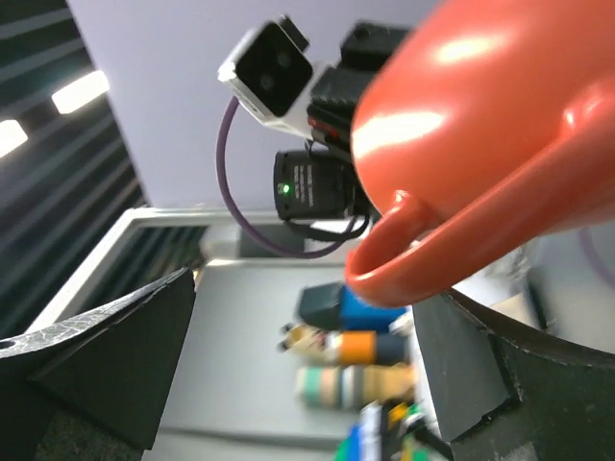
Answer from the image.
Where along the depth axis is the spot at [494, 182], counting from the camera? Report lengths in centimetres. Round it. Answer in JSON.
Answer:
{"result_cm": 9}
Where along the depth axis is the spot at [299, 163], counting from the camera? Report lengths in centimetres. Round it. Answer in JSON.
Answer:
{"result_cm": 27}
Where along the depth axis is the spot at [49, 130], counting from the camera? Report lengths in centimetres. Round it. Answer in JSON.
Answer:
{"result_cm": 229}
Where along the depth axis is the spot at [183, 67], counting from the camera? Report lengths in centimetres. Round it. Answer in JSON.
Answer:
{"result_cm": 67}
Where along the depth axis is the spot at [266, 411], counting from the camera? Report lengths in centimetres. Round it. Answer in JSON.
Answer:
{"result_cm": 267}
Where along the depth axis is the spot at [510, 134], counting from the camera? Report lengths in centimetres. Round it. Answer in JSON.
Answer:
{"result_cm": 8}
